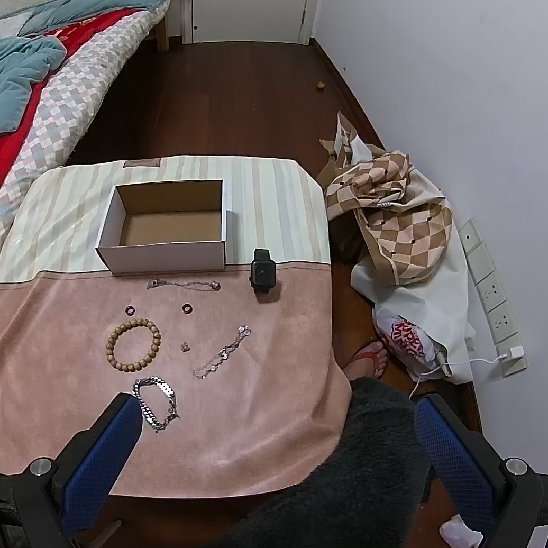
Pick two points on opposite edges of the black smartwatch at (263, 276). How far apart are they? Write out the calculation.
Physical size ≈ 6.3 cm
Opposite edges: (263, 249), (263, 293)
Size in the image = 293 - 249 = 44 px
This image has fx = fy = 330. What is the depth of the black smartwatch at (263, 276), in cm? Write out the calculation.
Depth = focal length * physical size / size in the image = 330 * 6.3 / 44 = 47.2 cm
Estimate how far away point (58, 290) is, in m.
0.434
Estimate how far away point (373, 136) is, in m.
1.337
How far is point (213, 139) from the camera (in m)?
1.289
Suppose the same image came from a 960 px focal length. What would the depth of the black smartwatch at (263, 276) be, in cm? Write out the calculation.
Depth = focal length * physical size / size in the image = 960 * 6.3 / 44 = 137.5 cm
